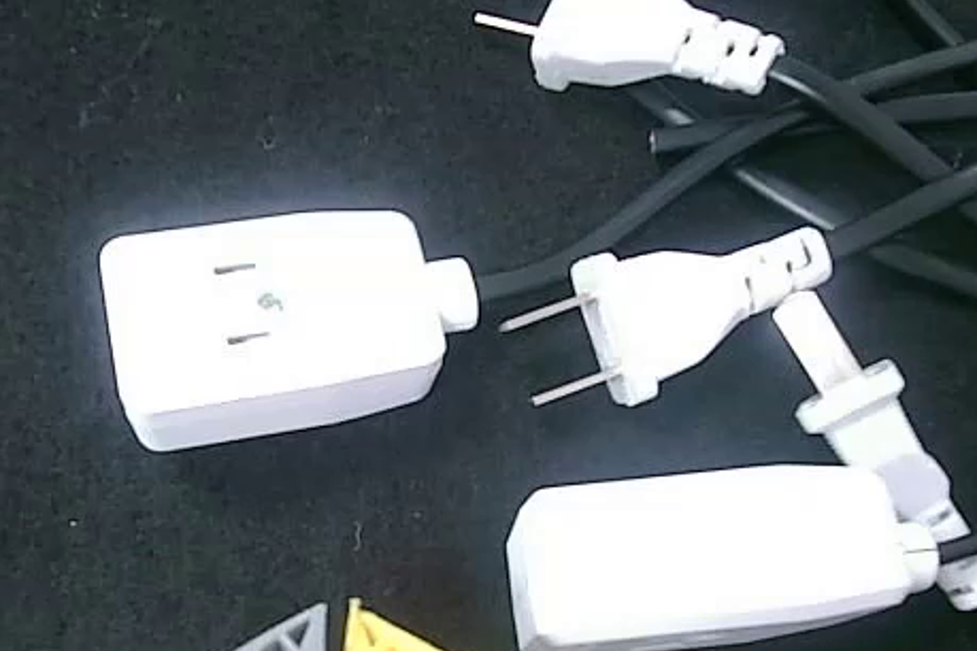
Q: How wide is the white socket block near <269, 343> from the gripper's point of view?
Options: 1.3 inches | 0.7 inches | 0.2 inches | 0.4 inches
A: 1.3 inches
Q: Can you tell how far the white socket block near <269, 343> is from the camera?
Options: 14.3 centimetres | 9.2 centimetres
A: 14.3 centimetres
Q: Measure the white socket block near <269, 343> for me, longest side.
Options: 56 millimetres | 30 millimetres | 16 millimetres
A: 56 millimetres
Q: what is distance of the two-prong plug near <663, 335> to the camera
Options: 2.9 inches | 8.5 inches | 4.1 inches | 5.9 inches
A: 5.9 inches
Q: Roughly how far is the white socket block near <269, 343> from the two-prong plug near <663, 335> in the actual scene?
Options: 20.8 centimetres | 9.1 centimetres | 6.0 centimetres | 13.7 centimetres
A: 6.0 centimetres
